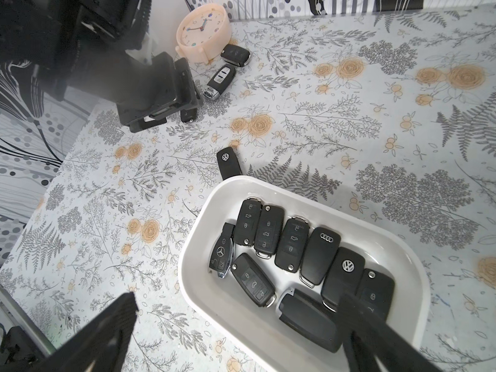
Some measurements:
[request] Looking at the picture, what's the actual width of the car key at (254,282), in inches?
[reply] 1.3 in
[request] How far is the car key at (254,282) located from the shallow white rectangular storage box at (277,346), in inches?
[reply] 2.7 in
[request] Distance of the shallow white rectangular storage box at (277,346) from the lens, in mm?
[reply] 244 mm
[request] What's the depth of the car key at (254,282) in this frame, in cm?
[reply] 27.5 cm
